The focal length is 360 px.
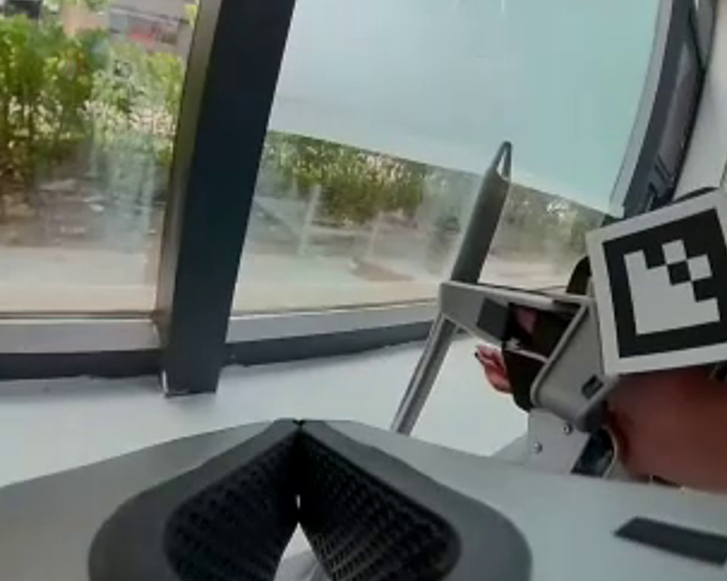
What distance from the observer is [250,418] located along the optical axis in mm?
454

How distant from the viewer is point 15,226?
321 millimetres

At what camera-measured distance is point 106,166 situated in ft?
1.175

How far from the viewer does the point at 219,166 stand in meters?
0.341

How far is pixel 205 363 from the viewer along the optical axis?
446 mm

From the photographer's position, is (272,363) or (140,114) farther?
(272,363)

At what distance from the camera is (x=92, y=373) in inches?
15.26

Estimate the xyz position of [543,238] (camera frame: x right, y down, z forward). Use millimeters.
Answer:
(597, -158, 1161)

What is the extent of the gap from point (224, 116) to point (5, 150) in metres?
0.279

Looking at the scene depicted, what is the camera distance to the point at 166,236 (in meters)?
0.400

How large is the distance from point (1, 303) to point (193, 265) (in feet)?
0.969

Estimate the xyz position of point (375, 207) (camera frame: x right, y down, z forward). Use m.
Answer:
(0.024, -0.151, 0.654)

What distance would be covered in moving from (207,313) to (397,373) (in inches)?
14.64

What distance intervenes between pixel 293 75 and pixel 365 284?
423 mm

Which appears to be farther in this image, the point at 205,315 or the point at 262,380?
the point at 262,380

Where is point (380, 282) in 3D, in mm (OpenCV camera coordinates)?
(36, -17, 763)

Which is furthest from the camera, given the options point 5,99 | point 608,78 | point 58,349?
point 608,78

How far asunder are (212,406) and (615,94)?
150.2cm

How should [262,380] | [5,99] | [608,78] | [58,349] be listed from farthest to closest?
1. [608,78]
2. [262,380]
3. [58,349]
4. [5,99]

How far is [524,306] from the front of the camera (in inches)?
7.99

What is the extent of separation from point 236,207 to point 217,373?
0.232m

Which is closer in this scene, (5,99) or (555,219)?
(5,99)

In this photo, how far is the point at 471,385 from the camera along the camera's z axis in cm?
70.9
